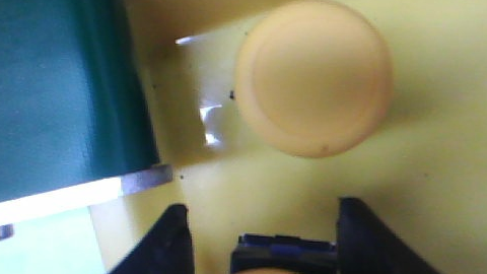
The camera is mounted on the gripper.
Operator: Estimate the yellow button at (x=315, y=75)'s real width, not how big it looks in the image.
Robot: ~3.7 centimeters.
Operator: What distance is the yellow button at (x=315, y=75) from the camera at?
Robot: ~11.7 centimeters.
